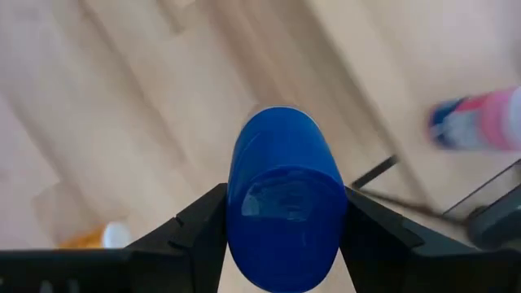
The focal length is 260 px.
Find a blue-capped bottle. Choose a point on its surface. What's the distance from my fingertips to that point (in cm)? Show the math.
Where the fingertips would meet: at (283, 192), depth ≈ 10.9 cm
Blue-capped bottle: at (284, 207), depth ≈ 8.2 cm
Ahead = object depth - fingertip depth = 8.2 - 10.9 = -2.7 cm
Right of the fingertips ≈ -0.2 cm
Down from the fingertips ≈ 0.0 cm
Distance = √(ahead² + right² + down²) = √((-2.7)² + (-0.2)² + 0.0²) = 2.7 cm
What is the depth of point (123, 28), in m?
0.319
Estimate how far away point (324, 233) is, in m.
0.084
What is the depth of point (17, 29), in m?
0.307
